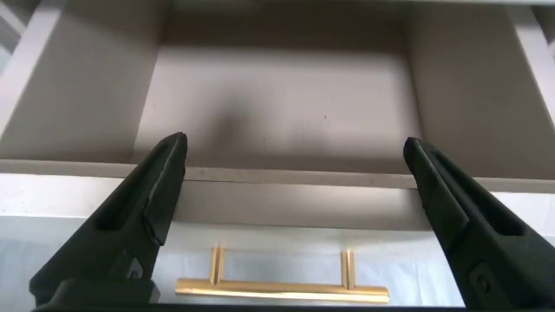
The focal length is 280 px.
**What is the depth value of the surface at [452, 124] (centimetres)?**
roughly 25 centimetres

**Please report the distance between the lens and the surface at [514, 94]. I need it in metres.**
roughly 0.19 metres

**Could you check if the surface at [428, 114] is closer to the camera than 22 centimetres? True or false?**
false

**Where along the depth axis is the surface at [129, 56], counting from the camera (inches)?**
roughly 11 inches

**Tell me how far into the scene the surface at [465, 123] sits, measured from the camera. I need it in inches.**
roughly 9 inches

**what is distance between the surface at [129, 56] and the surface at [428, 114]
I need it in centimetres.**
roughly 31 centimetres

